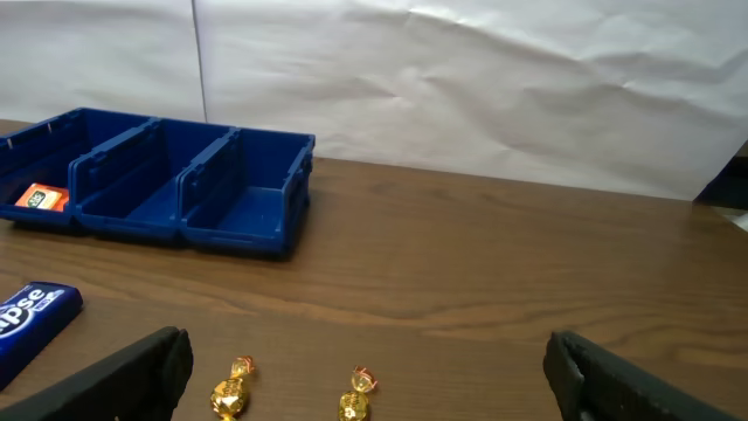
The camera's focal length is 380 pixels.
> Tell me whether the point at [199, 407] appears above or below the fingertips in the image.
Below.
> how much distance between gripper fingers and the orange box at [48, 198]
44 centimeters.
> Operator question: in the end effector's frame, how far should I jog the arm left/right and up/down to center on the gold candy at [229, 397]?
9 centimeters to the left and 15 centimeters down.
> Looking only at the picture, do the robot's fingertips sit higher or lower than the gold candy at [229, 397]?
Higher.
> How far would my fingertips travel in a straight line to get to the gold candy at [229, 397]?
19 centimeters.
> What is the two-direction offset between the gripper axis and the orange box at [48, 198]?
33 centimeters to the left and 9 centimeters down.
